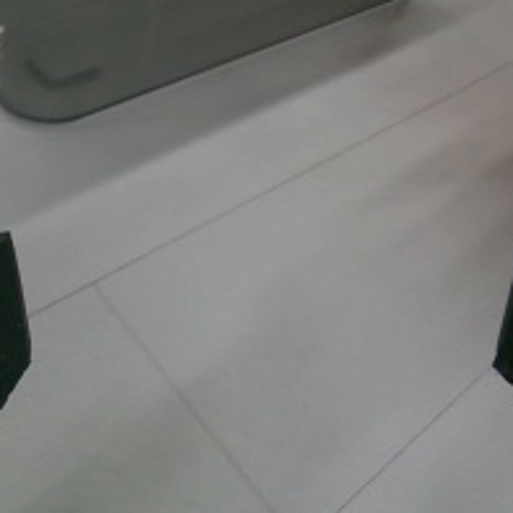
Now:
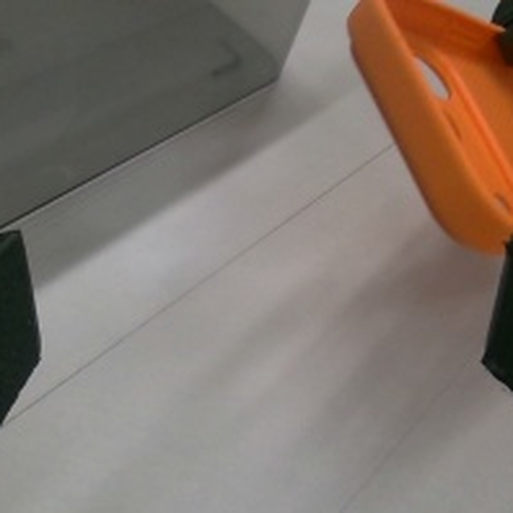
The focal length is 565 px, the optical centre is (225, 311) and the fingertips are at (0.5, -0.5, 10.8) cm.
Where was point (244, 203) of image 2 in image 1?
[393, 85]
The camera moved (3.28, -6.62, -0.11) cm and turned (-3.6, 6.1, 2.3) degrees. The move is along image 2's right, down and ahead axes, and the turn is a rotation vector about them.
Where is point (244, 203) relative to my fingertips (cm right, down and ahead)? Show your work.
Same point in image 1: (393, 85)
Lens distortion: small
With the camera's turn undone = (393, 85) rotated by (3.6, -6.1, -2.3) degrees = (323, 44)
Shift in y = 44 - 203 = -159 px
Pixels from centre = 44 - 311 = -267 px
Depth = (focal length * move down - pixels from centre * move ahead) / shift = (565 * (-6.62) - (-267) * (-0.11)) / (-159) = (-3740.3 - 29.37) / (-159) = -3769.67 / (-159) = 23.7 cm
Right of the camera = (x - centre x) * depth / focal length = (244 - 225) * 23.7 / 565 = 0.8 cm
Down from the camera = (y - centre y) * depth / focal length = (203 - 311) * 23.7 / 565 = -4.5 cm
From the fingertips = (right, down, depth) - fingertips = (0.8, -4.5, 23.7) - (0.5, -0.5, 10.8) = (0.3, -4.0, 12.9) cm
Would the fingertips close on that exact spot? no
